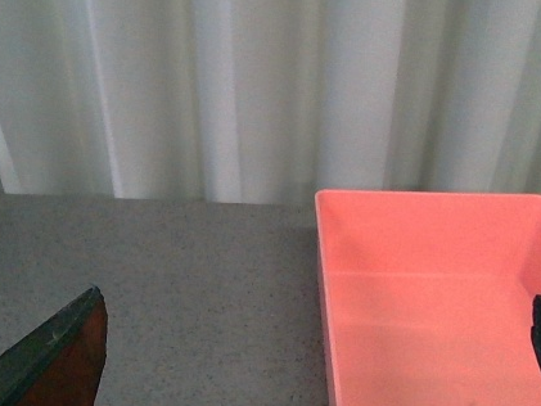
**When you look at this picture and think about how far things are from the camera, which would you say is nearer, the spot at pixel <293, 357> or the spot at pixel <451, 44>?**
The spot at pixel <293, 357>.

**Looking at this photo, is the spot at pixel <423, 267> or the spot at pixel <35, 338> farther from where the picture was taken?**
The spot at pixel <423, 267>.

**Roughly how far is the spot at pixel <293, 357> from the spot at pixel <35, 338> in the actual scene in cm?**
Roughly 39.9 cm.

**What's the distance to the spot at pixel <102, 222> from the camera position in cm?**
Roughly 64.6 cm.

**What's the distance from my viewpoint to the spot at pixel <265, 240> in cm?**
Roughly 61.2 cm.

